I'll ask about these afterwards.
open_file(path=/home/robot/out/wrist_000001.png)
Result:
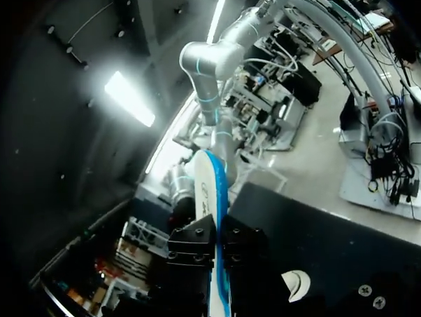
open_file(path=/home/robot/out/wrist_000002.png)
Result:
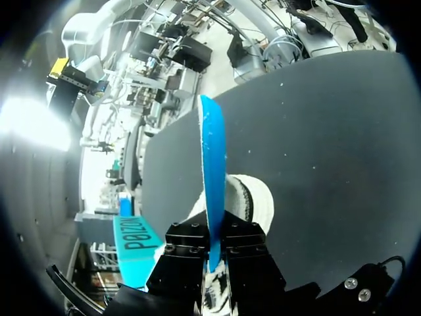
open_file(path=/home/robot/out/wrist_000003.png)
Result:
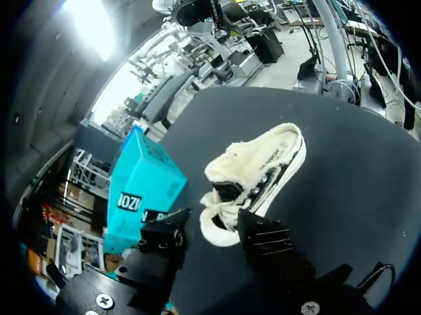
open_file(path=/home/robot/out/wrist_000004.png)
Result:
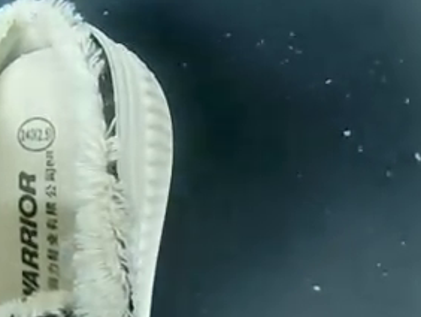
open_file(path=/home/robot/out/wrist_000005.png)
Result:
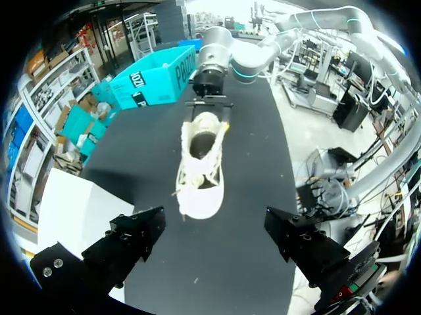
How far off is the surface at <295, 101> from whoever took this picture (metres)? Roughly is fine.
1.5 m or so.
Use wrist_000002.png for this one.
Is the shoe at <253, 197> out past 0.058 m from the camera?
yes
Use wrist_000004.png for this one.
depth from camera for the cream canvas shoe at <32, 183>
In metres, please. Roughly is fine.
Close to 0.1 m.
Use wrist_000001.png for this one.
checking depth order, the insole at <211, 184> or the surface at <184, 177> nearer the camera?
Pretty sure it's the insole at <211, 184>.
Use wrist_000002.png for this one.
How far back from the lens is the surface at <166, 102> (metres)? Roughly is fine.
The surface at <166, 102> sits about 2.0 m away.
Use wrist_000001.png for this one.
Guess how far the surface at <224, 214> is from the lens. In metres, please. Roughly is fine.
About 0.1 m from the camera.
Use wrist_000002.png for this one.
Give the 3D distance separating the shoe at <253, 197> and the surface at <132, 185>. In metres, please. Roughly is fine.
About 1.3 m apart.
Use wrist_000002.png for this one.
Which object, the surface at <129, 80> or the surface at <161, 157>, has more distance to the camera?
Looks like the surface at <129, 80>.
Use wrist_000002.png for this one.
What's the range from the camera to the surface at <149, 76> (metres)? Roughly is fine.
Roughly 1.7 m.
